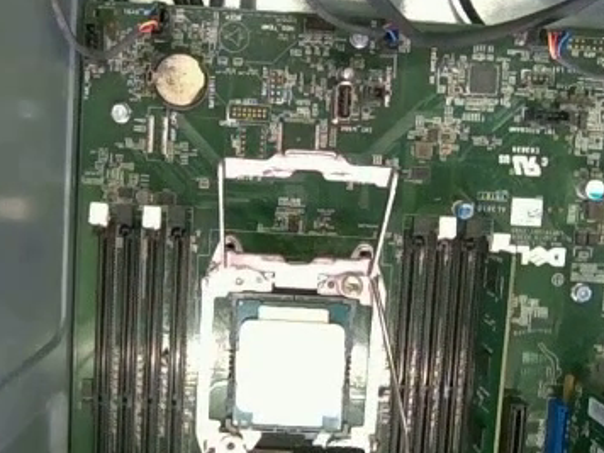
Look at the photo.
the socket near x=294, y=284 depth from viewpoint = 0.278 m
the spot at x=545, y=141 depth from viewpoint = 0.283 m
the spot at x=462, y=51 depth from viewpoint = 0.278 m
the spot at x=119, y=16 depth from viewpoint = 0.270 m
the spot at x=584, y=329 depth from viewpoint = 0.291 m
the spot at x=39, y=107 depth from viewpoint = 0.236 m
